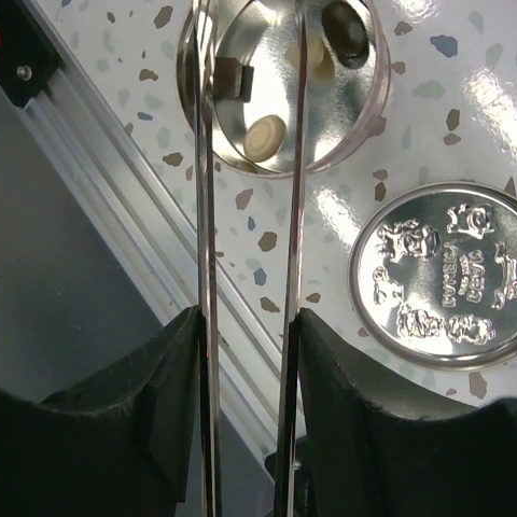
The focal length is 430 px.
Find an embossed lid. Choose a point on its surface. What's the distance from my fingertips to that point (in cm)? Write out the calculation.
Where the fingertips would meet: pixel (249, 316), depth ≈ 14.9 cm
Embossed lid: pixel (456, 268), depth ≈ 30.2 cm
Ahead = object depth − fingertip depth = 30.2 − 14.9 = 15.3 cm
Right of the fingertips ≈ 14.7 cm
Down from the fingertips ≈ -1.5 cm
Total distance = √(ahead² + right² + down²) = √(15.3² + 14.7² + (-1.5)²) = 21.3 cm
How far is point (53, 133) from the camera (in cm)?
41.1
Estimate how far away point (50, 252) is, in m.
0.45
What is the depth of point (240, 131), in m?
0.34
